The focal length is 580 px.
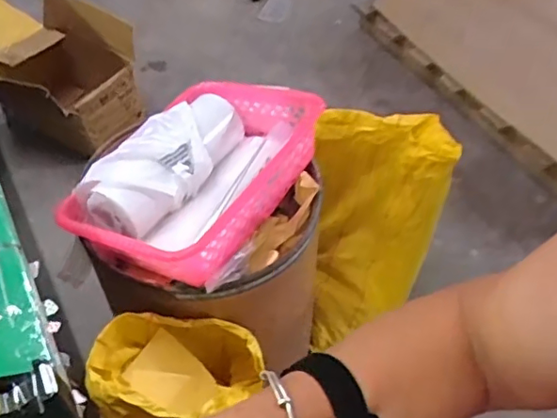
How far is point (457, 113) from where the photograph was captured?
1.47 m

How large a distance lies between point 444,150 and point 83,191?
22.45 inches

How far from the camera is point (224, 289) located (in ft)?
2.46

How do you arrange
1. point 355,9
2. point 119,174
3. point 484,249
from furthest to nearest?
point 355,9 → point 484,249 → point 119,174

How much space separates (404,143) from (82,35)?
0.85 meters

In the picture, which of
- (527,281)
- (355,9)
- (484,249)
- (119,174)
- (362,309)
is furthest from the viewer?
(355,9)

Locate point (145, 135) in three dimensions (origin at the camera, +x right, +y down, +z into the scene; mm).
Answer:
(-185, -102, 804)

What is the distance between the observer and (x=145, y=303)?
2.554ft

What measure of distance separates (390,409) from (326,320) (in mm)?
801

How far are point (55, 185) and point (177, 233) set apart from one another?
0.74 metres

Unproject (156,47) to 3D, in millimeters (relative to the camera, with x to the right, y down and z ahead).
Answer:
(-349, -461, 1672)

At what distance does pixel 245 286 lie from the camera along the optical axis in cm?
75.3

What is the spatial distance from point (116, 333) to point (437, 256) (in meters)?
0.78

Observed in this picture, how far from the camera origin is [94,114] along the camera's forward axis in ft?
4.51

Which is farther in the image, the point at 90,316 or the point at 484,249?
the point at 484,249

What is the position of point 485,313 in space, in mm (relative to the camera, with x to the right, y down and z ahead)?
(118, 60, 338)

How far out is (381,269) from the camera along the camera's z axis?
111.2 cm

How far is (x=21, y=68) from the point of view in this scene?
1.40m

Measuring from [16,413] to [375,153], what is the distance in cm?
74.8

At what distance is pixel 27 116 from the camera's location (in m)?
1.36

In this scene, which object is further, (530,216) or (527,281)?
(530,216)

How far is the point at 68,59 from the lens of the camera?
1.42 meters

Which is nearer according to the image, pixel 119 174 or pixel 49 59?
pixel 119 174
